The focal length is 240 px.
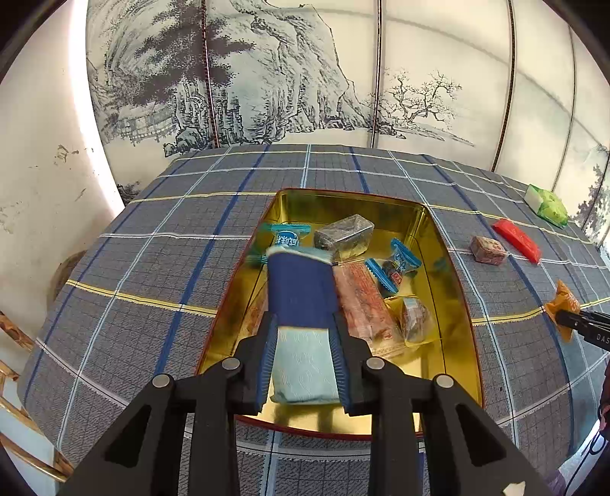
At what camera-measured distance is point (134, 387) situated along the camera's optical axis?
0.139 metres

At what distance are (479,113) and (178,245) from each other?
35.69 inches

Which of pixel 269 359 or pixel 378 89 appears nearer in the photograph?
pixel 269 359

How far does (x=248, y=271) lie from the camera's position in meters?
0.194

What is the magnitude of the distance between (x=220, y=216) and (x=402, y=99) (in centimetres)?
63.2

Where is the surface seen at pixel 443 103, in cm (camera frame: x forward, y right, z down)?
(51.6, 43.9, -48.6)

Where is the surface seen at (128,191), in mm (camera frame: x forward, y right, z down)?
(724, -704, -274)

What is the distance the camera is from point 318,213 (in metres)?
0.280

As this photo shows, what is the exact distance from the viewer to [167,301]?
206 millimetres

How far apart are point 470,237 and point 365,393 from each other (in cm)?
32.0

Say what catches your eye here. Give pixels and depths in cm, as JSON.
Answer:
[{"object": "dark foil pack", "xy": [345, 233], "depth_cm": 22.3}, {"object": "open gold-lined toffee tin", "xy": [463, 328], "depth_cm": 13.8}, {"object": "painted folding screen", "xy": [267, 76], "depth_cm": 50.8}]

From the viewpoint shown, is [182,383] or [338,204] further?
[338,204]

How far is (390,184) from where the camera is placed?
0.388 m

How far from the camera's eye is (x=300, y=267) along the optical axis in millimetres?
169

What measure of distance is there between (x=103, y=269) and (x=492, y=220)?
0.629 metres

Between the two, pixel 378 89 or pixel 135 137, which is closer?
pixel 378 89

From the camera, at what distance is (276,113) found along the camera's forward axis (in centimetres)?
59.3

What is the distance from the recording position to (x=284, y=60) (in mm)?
473
